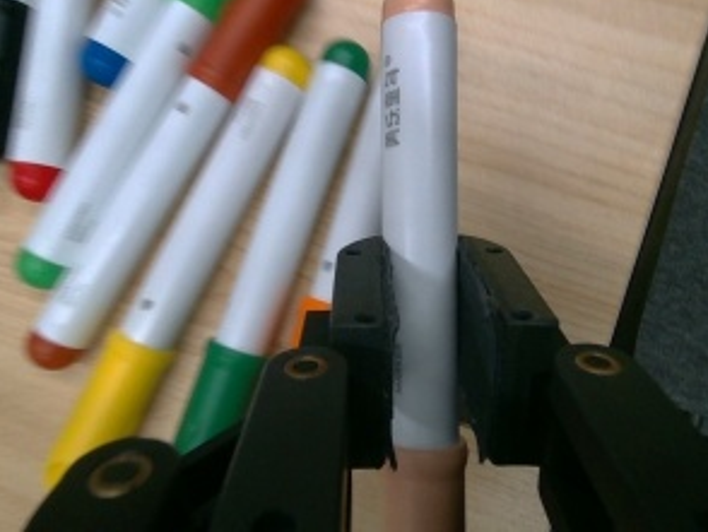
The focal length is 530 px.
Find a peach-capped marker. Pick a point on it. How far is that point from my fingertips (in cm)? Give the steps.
Where the fingertips would meet: pixel (416, 273), depth ≈ 11.2 cm
Peach-capped marker: pixel (420, 27), depth ≈ 9.3 cm
Forward = object depth − fingertip depth = 9.3 − 11.2 = -1.9 cm
Right of the fingertips ≈ -0.1 cm
Down from the fingertips ≈ -4.5 cm
Total distance = √(forward² + right² + down²) = √((-1.9)² + (-0.1)² + (-4.5)²) = 4.9 cm
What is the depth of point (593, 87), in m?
0.153
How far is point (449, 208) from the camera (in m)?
0.095
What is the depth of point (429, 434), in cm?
9.0
